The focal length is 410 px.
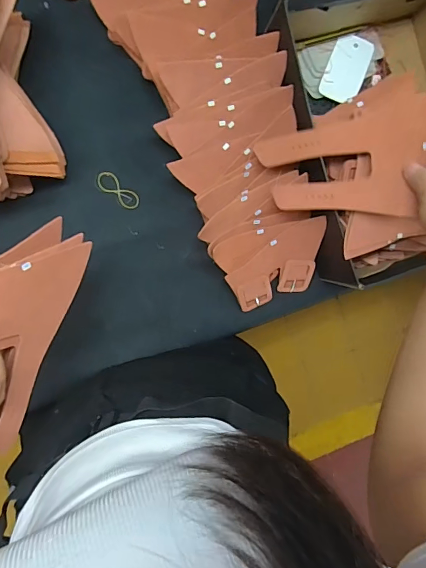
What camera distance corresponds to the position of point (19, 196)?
51.8 centimetres

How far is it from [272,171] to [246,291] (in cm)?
15.6

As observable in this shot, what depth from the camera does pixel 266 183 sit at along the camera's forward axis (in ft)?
1.636

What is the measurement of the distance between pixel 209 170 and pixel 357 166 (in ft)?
0.567

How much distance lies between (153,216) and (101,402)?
0.806ft

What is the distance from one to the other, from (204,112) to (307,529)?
450 millimetres

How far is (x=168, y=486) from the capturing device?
0.230 metres

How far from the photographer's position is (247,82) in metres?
0.495

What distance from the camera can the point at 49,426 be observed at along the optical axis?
0.444m

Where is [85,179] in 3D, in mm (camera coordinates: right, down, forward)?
(-164, -135, 529)

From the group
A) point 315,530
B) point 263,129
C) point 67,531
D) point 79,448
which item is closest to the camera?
point 315,530

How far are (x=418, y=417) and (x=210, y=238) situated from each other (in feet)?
0.909

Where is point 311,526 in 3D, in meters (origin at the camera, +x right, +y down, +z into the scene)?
(0.043, 0.104, 0.182)

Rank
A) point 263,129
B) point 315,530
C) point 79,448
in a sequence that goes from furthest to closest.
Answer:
1. point 263,129
2. point 79,448
3. point 315,530

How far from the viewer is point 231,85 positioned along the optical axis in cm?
49.3

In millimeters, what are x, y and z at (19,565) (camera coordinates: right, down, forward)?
(-98, 143, 213)

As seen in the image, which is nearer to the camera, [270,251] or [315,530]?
[315,530]

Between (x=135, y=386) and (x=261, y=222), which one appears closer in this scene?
(x=135, y=386)

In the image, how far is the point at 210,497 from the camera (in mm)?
214

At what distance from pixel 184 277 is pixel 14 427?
26.3 centimetres

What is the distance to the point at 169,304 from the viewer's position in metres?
0.557

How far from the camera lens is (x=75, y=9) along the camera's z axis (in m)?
0.507
